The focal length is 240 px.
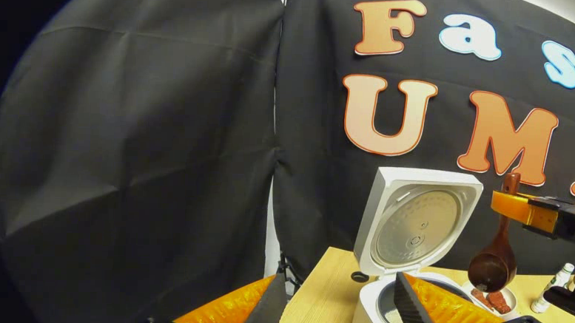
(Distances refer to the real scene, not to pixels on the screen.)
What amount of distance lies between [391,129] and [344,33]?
0.483 metres

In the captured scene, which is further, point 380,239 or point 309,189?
point 309,189

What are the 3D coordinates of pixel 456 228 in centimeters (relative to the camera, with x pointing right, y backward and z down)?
(32.5, -35.8, 14.5)

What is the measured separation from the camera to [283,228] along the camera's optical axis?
1015mm

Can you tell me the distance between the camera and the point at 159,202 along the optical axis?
1.858 ft

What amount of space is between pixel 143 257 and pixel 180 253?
0.134 meters

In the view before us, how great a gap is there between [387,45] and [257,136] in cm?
62.2

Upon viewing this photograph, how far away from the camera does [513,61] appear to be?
0.471 m

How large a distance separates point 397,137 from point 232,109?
56.7cm

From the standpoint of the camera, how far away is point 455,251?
63.5 cm

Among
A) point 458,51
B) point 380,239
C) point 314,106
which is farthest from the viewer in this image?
point 314,106

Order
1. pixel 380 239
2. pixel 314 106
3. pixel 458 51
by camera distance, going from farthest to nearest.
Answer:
pixel 314 106 → pixel 458 51 → pixel 380 239

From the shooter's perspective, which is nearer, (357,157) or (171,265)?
(171,265)

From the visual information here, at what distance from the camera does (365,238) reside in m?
0.343

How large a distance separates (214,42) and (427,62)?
70.9 centimetres

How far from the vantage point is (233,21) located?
27.00 inches

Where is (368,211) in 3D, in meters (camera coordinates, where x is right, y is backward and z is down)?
(0.123, -0.342, 0.088)

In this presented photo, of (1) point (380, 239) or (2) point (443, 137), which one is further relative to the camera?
(2) point (443, 137)

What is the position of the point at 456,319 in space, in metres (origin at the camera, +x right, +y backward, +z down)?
(0.071, -0.061, 0.080)

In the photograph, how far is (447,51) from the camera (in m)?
0.605

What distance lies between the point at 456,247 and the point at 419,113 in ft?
1.856

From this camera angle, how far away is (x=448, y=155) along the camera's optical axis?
0.643 meters

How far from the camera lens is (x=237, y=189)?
83.1 cm
